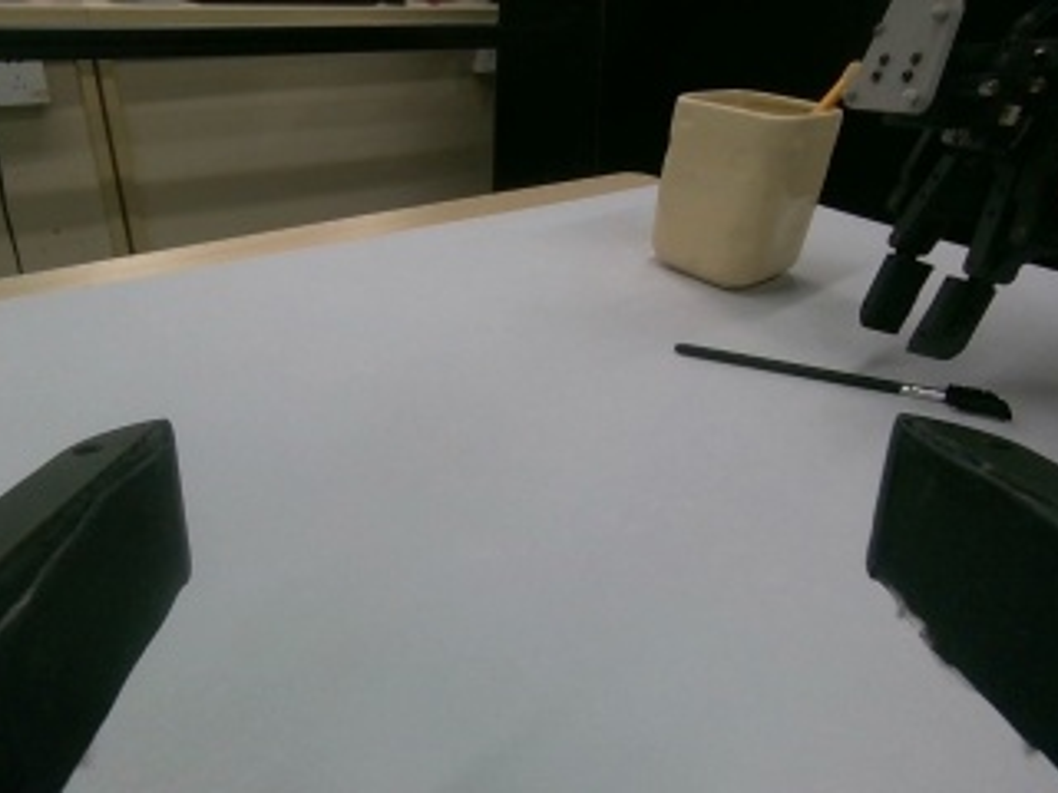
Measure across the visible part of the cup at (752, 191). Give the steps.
Real span ≈ 9.7 cm
Opposite edges: (662, 172), (814, 204)
Span in the image = √((814 - 662)² + (204 - 172)²) = 155 px
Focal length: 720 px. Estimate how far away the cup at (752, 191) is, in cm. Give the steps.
Depth = focal length · real span / span in the image = 720 · 9.7 / 155 = 45.1 cm
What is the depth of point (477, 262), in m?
0.493
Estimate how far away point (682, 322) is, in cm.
42.6
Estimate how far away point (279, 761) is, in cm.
18.5
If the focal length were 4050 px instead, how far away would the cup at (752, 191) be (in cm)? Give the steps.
Depth = focal length · real span / span in the image = 4050 · 9.7 / 155 = 253.5 cm
